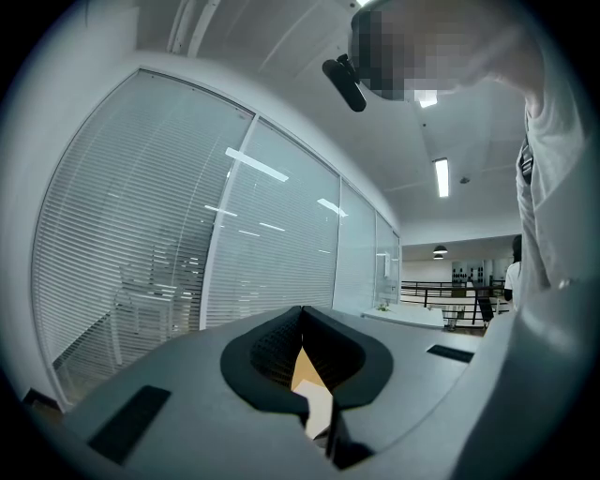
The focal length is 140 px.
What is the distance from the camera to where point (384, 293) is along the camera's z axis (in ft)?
8.11

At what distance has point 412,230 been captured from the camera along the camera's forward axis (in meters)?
3.51

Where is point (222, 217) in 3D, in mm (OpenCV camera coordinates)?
(-455, -117, 771)

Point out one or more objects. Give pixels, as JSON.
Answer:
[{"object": "window blinds", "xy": [142, 234]}]

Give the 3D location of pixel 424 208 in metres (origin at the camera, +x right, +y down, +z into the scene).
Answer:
(3.715, -0.876, 3.398)

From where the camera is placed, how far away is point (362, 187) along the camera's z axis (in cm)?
214.6

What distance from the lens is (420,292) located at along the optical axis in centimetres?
350.4

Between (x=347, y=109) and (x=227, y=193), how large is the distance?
2319mm

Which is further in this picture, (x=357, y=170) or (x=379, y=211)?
(x=379, y=211)

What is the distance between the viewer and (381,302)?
232.2cm

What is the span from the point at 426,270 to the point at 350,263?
14.695 ft

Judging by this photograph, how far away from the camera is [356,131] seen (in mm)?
2046

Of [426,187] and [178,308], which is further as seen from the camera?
[426,187]

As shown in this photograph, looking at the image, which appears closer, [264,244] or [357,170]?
[264,244]

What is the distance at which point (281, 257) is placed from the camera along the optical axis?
1023mm

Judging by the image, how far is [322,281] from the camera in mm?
1299

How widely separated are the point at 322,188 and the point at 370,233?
1.25 meters

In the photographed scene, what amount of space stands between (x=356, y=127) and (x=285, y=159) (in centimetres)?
183.8
